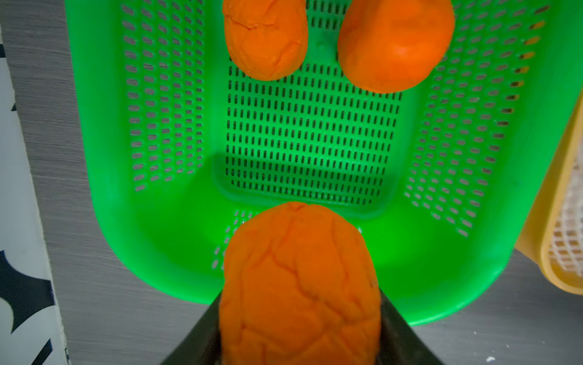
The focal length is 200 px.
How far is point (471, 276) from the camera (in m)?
0.14
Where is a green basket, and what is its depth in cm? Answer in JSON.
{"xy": [209, 145], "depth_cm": 20.4}
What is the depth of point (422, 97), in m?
0.19
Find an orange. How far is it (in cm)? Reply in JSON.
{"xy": [282, 294], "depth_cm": 5.6}
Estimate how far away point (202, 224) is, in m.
0.18
